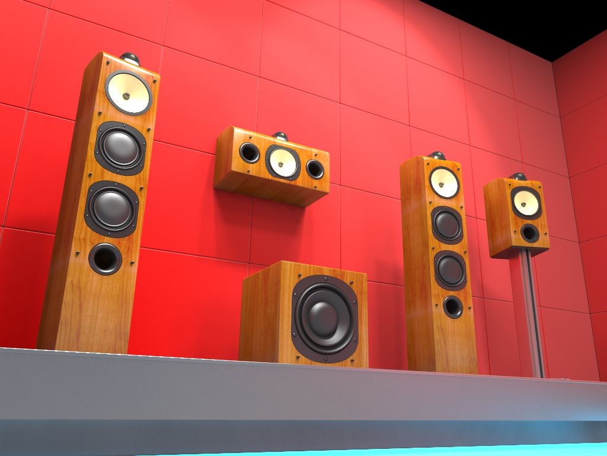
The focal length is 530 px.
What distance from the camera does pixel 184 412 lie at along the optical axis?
135 centimetres

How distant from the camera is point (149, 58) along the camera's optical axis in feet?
8.07

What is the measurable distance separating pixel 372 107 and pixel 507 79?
53.6 inches

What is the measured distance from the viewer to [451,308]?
231cm

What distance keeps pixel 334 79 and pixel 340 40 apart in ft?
0.94

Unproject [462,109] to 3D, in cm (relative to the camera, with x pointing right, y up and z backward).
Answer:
(105, 78, -348)

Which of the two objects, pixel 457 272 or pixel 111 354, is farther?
pixel 457 272

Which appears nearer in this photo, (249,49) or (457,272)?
(457,272)

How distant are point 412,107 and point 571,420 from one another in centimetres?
195

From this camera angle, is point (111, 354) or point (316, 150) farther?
point (316, 150)

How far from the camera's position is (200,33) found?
263 cm

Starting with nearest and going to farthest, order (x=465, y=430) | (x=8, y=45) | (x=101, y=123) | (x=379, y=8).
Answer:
(x=101, y=123) → (x=465, y=430) → (x=8, y=45) → (x=379, y=8)

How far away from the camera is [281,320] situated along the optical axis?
5.73ft

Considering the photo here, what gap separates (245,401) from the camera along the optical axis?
1.43 meters

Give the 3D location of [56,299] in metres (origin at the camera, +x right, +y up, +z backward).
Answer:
(-0.72, -0.21, -1.54)

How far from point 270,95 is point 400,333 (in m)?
1.41

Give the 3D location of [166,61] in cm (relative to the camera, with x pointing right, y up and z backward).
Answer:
(-65, 79, -250)

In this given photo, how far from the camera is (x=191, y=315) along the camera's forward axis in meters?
2.23

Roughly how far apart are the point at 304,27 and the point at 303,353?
1.99 meters

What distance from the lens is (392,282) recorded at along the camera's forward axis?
2.80 metres

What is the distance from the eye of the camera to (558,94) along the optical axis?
4081 millimetres

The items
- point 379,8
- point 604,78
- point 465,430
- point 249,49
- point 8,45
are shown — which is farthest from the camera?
point 604,78

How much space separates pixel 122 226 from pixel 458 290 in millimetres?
1422
